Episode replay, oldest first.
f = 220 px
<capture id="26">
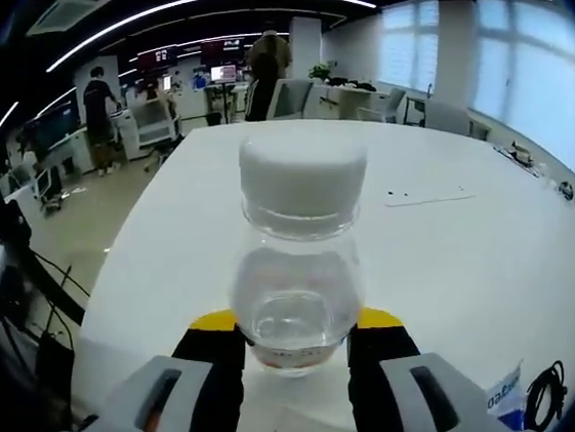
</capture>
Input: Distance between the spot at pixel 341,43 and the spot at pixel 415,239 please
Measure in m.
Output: 6.127
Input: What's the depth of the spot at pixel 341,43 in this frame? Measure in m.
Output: 4.217
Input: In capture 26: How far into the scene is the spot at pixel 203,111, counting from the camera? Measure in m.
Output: 4.164
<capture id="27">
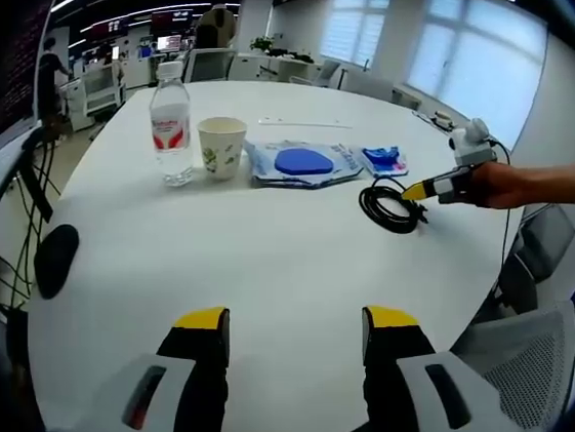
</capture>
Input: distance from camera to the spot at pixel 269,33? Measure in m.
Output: 4.270
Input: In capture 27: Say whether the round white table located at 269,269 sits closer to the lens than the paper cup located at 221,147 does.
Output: Yes
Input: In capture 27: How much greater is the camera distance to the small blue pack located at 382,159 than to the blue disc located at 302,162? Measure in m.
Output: 0.067
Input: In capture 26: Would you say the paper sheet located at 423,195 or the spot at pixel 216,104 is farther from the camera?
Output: spot at pixel 216,104
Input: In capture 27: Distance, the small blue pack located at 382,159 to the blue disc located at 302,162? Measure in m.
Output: 0.196
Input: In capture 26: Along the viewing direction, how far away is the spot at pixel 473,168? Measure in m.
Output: 0.502
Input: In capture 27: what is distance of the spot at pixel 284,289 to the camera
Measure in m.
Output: 0.206
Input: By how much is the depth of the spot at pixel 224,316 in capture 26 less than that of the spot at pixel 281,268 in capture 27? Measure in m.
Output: 0.129
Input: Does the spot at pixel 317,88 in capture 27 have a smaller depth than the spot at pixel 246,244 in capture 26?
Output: No
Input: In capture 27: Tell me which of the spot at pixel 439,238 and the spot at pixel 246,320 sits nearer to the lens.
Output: spot at pixel 246,320
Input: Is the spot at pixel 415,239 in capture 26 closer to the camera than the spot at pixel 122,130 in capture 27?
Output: Yes
